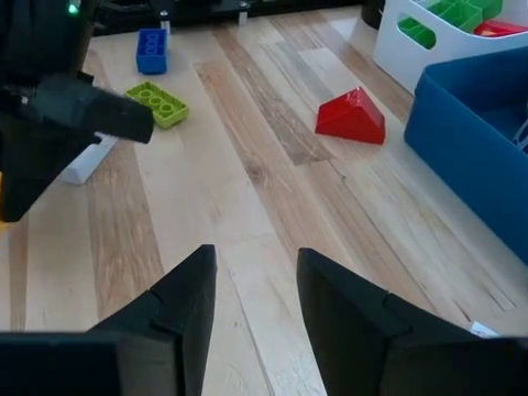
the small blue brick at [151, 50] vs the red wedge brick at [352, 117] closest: the red wedge brick
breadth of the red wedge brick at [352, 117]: 6.1 centimetres
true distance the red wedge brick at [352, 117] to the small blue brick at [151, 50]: 22.9 centimetres
